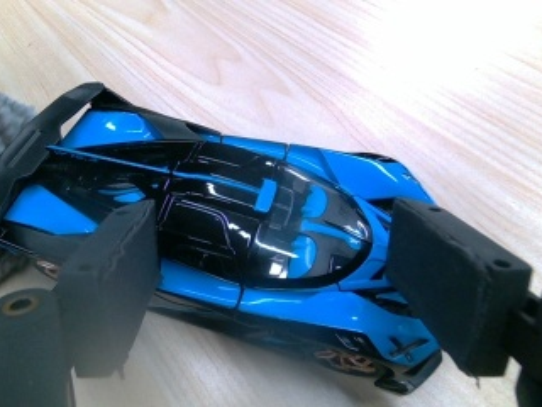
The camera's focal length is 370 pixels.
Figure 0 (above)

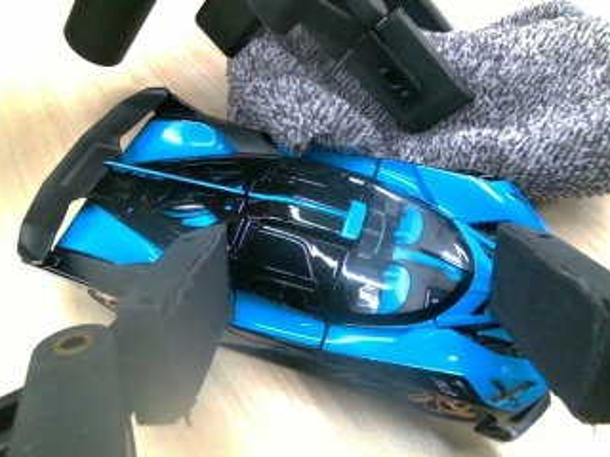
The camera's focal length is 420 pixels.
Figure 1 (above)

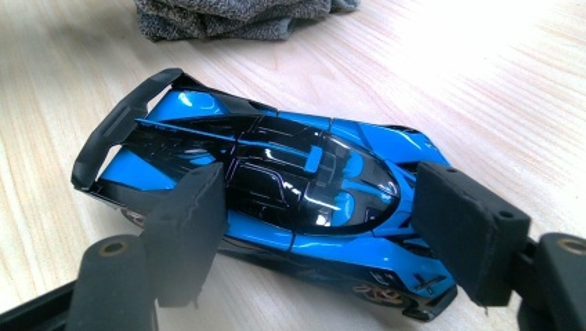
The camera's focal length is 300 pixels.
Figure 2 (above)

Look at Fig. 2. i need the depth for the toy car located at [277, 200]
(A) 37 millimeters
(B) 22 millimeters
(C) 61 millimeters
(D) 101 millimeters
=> D
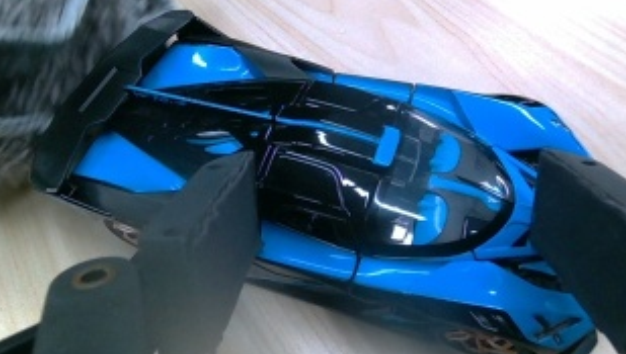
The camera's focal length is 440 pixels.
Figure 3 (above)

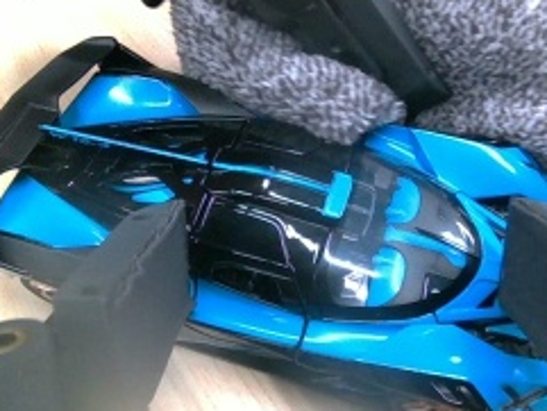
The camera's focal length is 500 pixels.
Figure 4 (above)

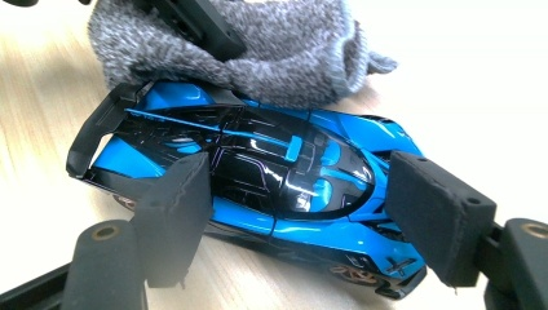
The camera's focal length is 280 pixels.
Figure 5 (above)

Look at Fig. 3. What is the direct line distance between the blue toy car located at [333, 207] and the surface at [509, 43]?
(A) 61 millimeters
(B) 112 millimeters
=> B
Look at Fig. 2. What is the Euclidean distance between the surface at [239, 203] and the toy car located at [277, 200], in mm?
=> 13 millimeters
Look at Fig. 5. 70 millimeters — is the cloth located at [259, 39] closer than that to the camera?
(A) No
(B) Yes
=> A
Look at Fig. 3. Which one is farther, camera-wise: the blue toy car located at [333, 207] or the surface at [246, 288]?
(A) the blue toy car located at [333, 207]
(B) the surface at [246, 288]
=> B
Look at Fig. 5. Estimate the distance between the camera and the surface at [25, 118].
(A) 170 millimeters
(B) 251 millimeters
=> A
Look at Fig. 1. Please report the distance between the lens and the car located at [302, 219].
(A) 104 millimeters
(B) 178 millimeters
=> A
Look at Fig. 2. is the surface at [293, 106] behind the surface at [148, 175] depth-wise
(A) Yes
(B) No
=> A
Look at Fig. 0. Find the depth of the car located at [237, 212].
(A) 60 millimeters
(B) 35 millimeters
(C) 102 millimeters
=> C
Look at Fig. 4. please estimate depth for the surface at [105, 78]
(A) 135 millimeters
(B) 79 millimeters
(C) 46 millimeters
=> A
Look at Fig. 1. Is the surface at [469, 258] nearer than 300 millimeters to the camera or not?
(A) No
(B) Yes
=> B
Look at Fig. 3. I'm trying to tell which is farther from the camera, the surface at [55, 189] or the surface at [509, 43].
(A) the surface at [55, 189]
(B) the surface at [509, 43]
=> B
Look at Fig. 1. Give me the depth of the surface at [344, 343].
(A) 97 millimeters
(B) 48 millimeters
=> A
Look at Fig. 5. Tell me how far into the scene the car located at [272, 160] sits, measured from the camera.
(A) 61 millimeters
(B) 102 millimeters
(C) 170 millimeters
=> B
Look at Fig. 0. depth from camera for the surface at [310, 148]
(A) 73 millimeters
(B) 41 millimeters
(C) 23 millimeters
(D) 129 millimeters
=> D
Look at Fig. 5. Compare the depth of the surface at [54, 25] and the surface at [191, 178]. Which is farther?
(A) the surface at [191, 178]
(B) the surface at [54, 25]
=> B
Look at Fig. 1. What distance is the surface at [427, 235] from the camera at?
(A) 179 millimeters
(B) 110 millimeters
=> B
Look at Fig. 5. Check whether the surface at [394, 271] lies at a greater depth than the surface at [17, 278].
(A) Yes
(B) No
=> B
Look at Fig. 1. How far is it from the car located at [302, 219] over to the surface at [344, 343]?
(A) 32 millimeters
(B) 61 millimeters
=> A
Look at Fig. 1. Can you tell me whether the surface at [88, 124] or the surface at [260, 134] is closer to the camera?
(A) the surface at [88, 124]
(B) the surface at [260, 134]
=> B
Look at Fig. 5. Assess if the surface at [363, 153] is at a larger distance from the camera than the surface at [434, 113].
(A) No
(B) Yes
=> A
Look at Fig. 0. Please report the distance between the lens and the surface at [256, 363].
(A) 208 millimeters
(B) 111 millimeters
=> B
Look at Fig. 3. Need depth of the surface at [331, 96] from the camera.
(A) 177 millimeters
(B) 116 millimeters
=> B
